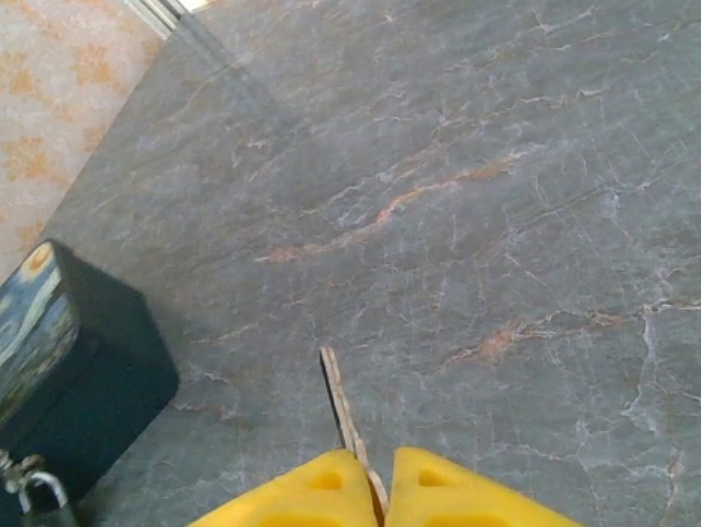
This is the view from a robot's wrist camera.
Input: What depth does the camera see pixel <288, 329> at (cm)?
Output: roughly 33.5 cm
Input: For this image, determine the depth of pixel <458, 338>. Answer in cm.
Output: roughly 26.7 cm
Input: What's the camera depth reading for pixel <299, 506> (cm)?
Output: roughly 7.3 cm
